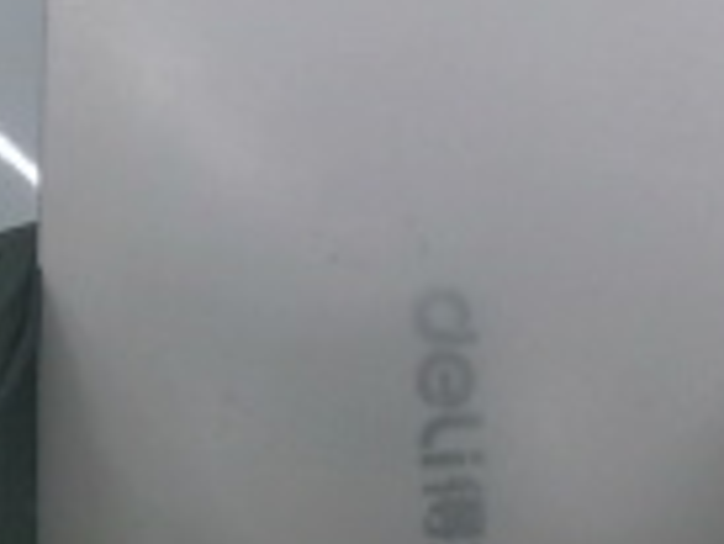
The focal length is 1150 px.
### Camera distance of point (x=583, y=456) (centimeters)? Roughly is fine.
8 centimeters

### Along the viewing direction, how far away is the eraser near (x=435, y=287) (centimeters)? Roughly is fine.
8 centimeters

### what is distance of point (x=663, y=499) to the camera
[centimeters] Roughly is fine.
8 centimeters

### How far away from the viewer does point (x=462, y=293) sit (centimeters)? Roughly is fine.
8 centimeters

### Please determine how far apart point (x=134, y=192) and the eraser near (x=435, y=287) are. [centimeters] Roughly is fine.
2 centimeters

